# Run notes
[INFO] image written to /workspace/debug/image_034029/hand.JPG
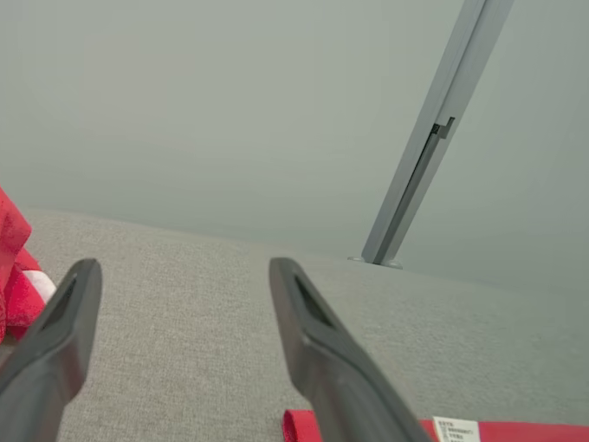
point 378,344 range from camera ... 34.3 centimeters
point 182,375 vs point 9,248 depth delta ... 3.8 centimeters
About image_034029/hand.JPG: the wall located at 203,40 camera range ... 59.1 centimeters
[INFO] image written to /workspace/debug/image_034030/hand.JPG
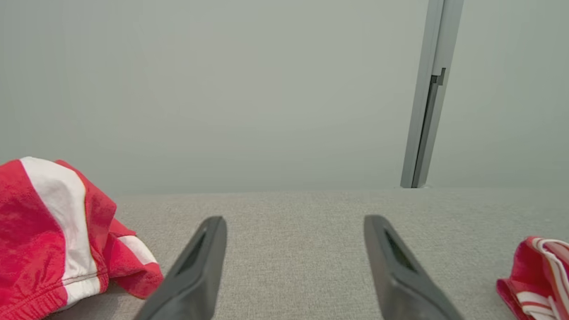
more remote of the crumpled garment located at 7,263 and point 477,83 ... point 477,83
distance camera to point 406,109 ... 72.9 centimeters
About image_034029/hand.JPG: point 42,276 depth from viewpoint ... 24.4 centimeters
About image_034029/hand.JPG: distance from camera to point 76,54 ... 55.4 centimeters
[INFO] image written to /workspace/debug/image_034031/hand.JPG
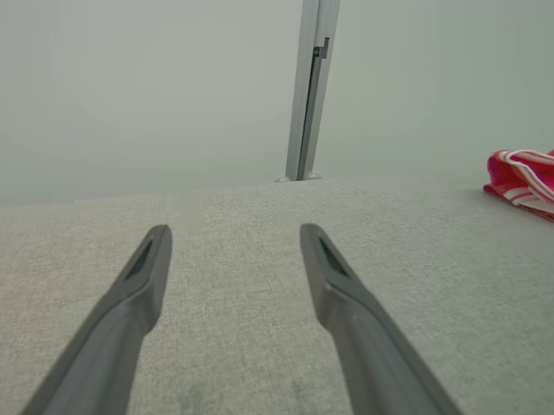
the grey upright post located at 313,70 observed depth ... 60.4 centimeters
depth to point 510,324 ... 19.6 centimeters
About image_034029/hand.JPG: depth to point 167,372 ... 25.3 centimeters
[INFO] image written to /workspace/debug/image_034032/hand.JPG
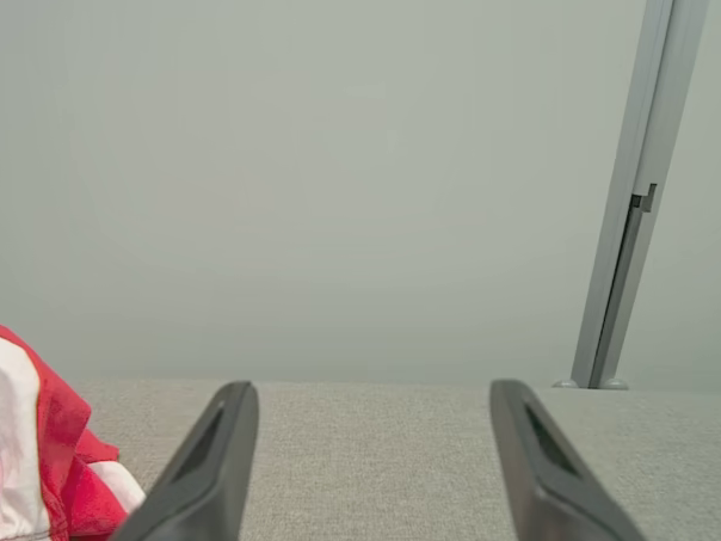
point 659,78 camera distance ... 67.1 centimeters
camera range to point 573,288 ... 73.4 centimeters
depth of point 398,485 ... 33.5 centimeters
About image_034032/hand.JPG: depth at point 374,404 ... 43.9 centimeters
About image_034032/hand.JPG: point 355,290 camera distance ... 72.0 centimeters
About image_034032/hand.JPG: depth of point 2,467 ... 24.8 centimeters
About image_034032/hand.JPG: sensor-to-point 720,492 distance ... 32.7 centimeters
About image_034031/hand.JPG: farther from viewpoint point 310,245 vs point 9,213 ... point 9,213
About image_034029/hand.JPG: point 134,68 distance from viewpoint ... 58.3 centimeters
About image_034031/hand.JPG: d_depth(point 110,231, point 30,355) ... 10.4 centimeters
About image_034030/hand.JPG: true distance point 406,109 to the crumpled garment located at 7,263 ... 68.5 centimeters
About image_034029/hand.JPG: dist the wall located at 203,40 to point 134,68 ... 10.7 centimeters
